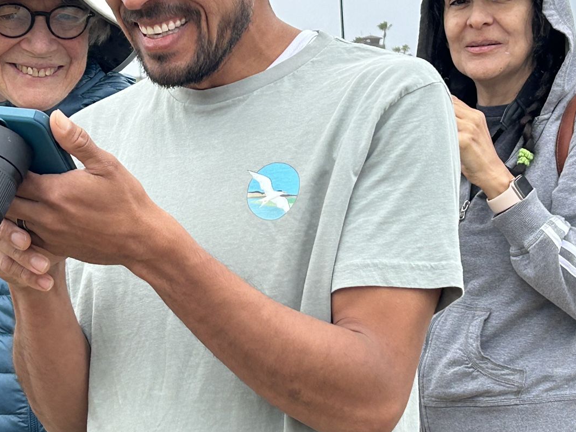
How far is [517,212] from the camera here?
2.30m

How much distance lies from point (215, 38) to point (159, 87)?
22 cm

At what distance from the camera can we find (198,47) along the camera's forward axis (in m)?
1.57

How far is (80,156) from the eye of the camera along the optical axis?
1315mm

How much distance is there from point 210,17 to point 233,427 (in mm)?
572

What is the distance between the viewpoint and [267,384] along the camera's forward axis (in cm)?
139

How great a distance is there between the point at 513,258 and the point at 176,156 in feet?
3.13

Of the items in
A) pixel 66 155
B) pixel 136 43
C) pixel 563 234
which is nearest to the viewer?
pixel 66 155

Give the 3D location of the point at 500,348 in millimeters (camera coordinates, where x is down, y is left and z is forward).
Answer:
(282, -450, 2374)

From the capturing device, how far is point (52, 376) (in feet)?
5.45

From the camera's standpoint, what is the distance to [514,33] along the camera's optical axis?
8.65 ft

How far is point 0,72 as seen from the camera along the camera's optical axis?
7.86ft

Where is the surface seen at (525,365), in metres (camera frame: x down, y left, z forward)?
(0.31, -0.50, 2.34)

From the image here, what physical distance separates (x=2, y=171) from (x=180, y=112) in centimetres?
40

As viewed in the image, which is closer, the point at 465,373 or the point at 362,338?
the point at 362,338

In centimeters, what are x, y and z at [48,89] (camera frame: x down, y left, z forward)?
(-27, 52, 240)

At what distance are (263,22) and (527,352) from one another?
106cm

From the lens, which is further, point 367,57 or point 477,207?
point 477,207

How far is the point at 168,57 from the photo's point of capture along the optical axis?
5.19 feet

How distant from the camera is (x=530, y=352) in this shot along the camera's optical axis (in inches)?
92.8

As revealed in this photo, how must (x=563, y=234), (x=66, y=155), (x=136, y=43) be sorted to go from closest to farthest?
1. (x=66, y=155)
2. (x=136, y=43)
3. (x=563, y=234)

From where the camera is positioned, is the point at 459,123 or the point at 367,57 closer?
the point at 367,57

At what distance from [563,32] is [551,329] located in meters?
0.70
